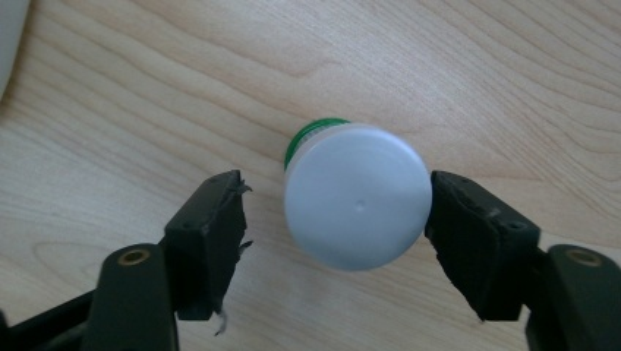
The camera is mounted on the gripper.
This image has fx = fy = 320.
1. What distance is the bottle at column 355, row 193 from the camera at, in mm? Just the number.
84
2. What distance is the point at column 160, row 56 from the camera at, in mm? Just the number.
121
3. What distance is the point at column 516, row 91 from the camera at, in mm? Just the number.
134
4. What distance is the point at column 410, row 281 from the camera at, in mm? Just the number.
151
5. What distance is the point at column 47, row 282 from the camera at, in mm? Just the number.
138
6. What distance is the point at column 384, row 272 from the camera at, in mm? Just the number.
149
